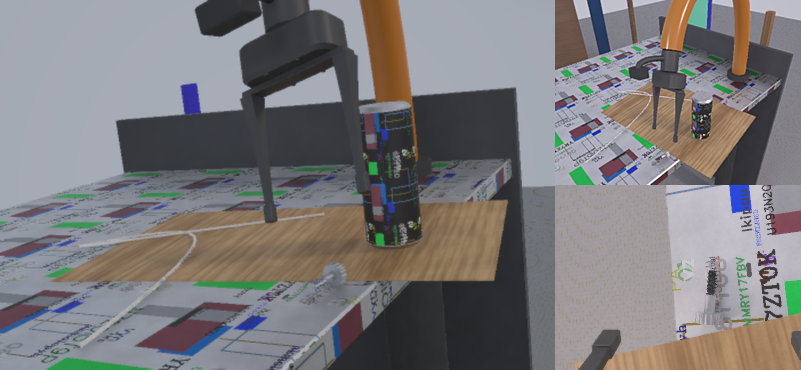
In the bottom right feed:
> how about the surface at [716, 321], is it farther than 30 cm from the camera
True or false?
False.
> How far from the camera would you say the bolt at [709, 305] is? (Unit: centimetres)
20.8 cm.
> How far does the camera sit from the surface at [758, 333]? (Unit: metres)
0.207 m.
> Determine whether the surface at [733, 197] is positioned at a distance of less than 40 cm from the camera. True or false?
True.
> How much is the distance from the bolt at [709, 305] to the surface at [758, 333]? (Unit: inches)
1.6 in.
